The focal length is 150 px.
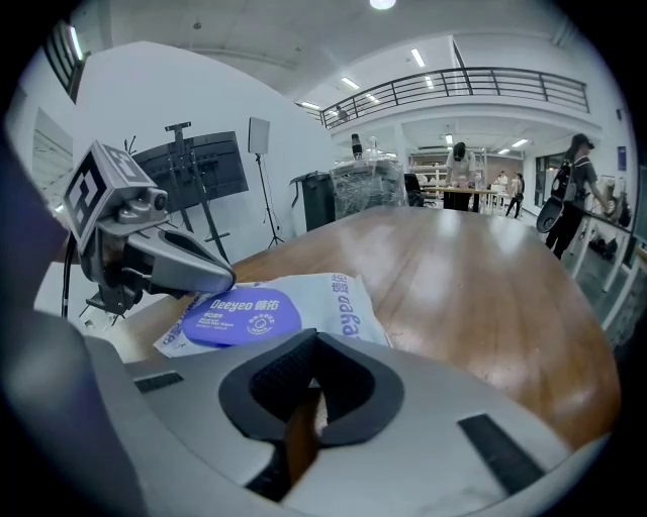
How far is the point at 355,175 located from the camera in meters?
1.026

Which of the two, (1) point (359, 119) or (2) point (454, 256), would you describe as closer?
(2) point (454, 256)

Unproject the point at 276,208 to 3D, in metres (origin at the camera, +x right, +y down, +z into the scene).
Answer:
(-0.625, -0.680, 2.069)

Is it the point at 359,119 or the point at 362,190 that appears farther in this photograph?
the point at 359,119

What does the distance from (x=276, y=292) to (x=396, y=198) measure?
124.0 centimetres

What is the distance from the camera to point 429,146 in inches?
142.18

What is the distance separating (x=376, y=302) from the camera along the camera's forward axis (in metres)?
0.152

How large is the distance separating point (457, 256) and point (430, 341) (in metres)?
0.172

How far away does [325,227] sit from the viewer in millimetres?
445

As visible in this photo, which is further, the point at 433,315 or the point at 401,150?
the point at 401,150

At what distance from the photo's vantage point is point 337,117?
379.0 cm

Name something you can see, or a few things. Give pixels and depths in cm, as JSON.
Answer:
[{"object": "pack", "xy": [344, 300], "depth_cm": 12.6}, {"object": "lid", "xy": [243, 313], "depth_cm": 12.4}]

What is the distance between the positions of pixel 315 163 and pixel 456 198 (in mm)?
2207

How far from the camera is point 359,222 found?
44.5 centimetres

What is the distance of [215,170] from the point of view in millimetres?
1162

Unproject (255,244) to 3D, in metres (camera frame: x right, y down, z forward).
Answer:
(-0.884, -0.155, 1.971)

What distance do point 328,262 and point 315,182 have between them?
1.567 m

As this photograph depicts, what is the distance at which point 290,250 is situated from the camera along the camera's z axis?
32.2 centimetres
